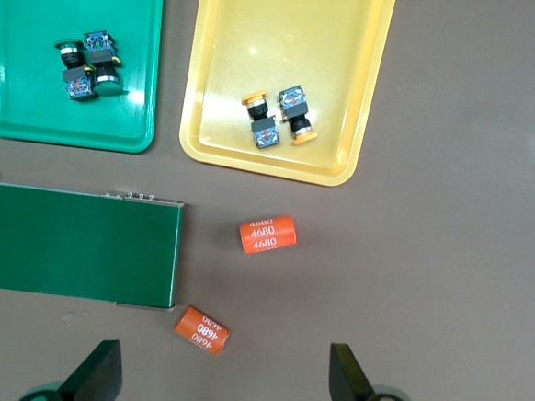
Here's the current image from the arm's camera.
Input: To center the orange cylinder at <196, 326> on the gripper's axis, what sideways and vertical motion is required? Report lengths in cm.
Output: Left: 7.4 cm; down: 15.1 cm.
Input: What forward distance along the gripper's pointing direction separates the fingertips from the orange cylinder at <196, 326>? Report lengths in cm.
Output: About 38.3 cm.
